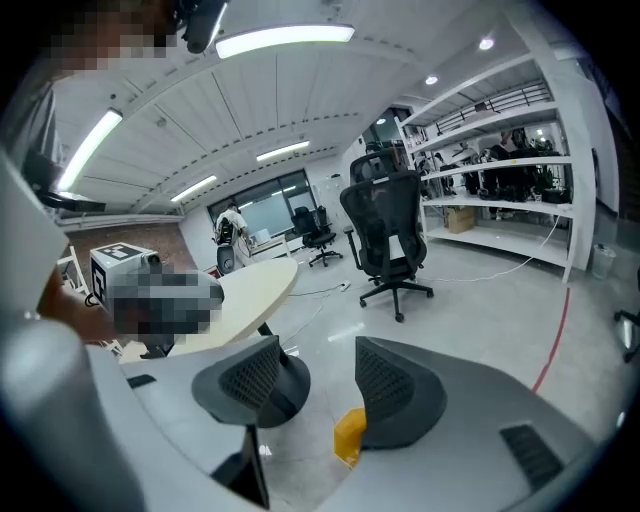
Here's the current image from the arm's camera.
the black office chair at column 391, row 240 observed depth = 0.96 m
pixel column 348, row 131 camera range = 3.44 m
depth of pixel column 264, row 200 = 4.95 m
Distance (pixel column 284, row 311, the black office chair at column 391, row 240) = 1.48 m
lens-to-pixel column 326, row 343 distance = 1.15 m
